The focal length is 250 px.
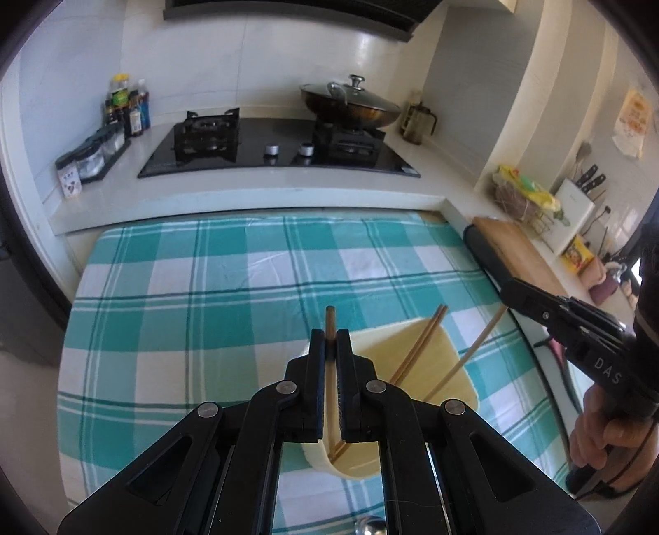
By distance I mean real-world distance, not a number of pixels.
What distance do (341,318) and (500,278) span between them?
14.79 inches

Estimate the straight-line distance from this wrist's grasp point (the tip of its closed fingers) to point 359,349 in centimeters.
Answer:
12.2

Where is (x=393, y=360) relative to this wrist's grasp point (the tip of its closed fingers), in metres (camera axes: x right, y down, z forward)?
(0.072, 0.060, 0.127)

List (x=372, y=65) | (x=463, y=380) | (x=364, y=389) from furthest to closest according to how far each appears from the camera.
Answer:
(x=372, y=65) > (x=463, y=380) > (x=364, y=389)

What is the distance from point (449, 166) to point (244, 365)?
0.940m

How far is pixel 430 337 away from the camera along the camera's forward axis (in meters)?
0.244

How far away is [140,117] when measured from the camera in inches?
22.40

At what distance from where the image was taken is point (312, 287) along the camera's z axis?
1.340 feet

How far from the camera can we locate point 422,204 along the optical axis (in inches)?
24.28

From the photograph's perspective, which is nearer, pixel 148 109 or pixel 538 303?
pixel 538 303

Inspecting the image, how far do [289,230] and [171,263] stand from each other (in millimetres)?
230

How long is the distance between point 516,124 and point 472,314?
2.223 ft

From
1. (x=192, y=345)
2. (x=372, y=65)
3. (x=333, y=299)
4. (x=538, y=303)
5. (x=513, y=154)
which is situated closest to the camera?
(x=538, y=303)

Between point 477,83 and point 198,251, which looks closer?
point 198,251

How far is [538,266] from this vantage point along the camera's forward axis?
48.2 centimetres

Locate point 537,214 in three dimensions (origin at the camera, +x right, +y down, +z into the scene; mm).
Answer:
(696, -194, 614)

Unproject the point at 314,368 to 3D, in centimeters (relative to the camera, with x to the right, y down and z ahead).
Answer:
(-0.5, 3.6, 9.2)

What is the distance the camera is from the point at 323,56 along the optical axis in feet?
2.283

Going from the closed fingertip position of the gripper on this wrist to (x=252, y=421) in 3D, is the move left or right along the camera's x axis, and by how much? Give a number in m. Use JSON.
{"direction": "left", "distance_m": 0.021}

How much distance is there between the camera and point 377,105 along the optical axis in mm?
571

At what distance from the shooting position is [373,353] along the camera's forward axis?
0.838ft

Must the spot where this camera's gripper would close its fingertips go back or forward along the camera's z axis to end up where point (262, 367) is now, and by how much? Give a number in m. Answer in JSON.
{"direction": "forward", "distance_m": 0.177}

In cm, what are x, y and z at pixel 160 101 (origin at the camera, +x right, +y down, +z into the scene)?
(-61.3, -63.2, 62.4)

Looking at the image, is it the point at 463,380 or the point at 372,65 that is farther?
the point at 372,65

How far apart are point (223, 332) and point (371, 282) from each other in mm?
259

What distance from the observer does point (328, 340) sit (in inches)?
4.79

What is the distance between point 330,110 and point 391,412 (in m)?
0.692
